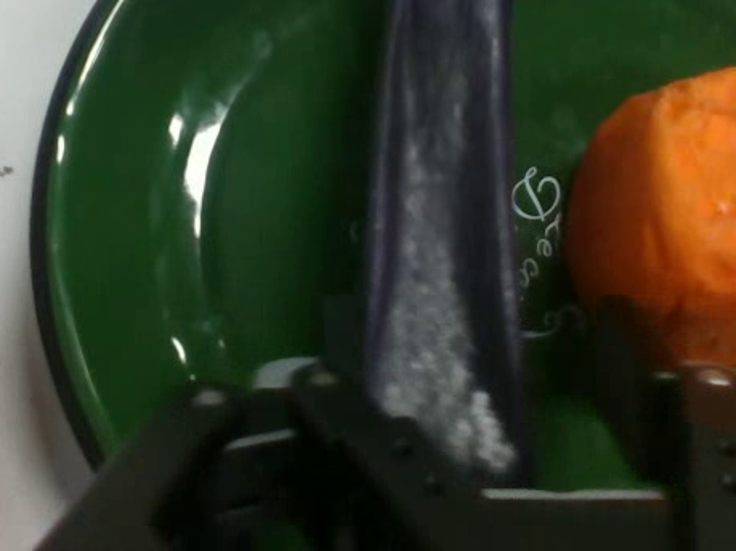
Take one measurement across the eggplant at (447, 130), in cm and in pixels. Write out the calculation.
Real size ≈ 2.8 cm
Endpoints: (375, 130), (508, 130)
Apparent size = 508 - 375 = 133 px
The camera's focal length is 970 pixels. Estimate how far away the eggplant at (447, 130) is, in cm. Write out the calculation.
Distance = focal length × real size / apparent size = 970 × 2.8 / 133 = 20.4 cm
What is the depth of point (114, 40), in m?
0.235
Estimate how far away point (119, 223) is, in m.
0.231
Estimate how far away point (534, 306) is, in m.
0.234
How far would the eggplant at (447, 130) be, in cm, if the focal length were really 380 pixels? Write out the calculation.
Distance = focal length × real size / apparent size = 380 × 2.8 / 133 = 8.0 cm
